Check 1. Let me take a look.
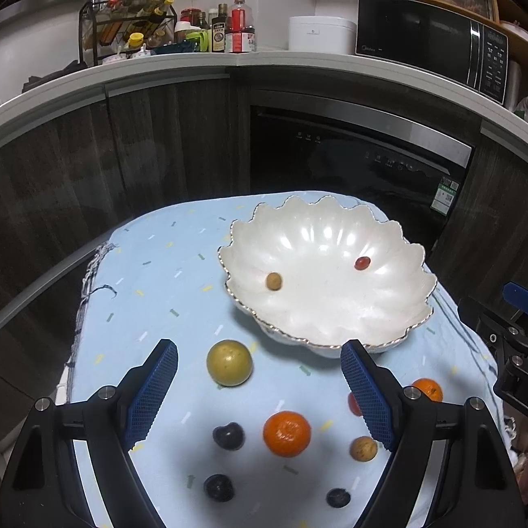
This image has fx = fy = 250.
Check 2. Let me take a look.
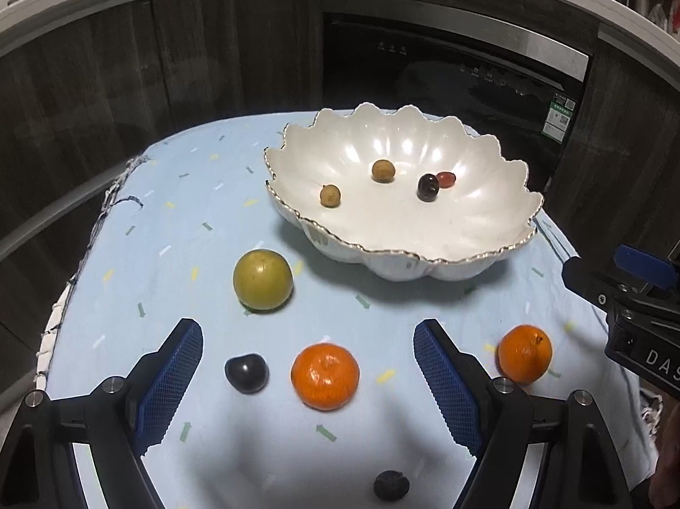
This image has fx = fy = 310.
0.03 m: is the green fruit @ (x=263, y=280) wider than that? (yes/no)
yes
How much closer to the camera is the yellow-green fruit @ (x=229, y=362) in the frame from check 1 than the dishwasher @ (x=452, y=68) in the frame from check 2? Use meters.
0.253 m
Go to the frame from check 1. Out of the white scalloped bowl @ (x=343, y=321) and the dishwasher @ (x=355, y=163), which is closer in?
the white scalloped bowl
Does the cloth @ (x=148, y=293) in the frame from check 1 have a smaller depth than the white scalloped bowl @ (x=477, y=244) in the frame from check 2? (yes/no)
no
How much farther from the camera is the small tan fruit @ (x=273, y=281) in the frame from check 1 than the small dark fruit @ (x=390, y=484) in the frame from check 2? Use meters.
0.192 m
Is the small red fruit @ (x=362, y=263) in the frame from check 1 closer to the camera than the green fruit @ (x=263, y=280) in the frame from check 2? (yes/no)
no
